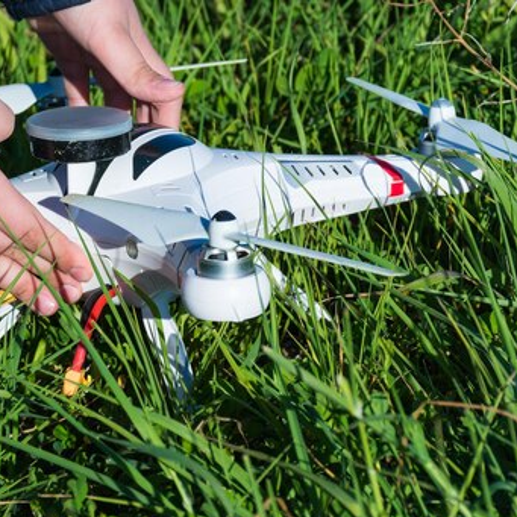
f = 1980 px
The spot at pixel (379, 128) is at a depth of 5 ft.
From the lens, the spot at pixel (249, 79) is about 6 ft away.
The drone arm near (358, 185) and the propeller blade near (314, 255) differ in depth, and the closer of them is the propeller blade.
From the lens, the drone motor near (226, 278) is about 4 ft away.
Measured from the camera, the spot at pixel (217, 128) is 5 ft away.
